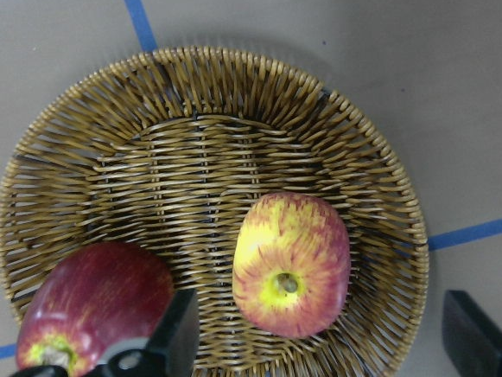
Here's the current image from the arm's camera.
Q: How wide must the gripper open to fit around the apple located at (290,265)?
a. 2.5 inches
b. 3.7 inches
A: a
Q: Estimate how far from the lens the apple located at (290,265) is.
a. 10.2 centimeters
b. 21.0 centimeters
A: b
